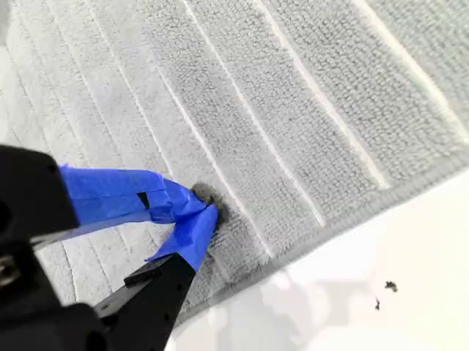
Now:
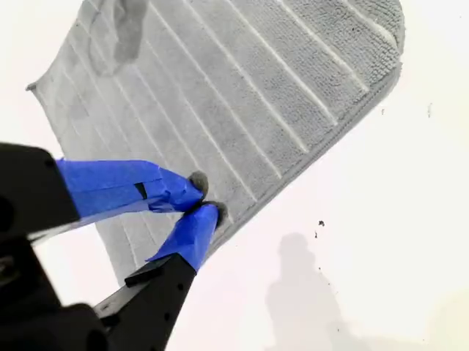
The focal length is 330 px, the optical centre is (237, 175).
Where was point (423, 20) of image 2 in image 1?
out of view
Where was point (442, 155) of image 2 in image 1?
out of view
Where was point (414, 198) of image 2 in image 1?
out of view
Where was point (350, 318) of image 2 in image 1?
out of view
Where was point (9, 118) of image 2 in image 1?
out of view
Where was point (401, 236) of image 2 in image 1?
out of view
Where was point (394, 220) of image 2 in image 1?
out of view
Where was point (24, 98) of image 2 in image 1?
out of view
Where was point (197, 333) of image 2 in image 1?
out of view
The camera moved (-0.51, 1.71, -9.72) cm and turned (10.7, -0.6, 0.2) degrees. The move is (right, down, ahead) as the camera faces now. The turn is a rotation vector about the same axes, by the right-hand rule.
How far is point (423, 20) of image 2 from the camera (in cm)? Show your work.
In image 1: out of view, so can't triangulate
Depth ≈ 17.8 cm
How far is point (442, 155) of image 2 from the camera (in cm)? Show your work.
In image 1: out of view, so can't triangulate
Depth ≈ 17.7 cm
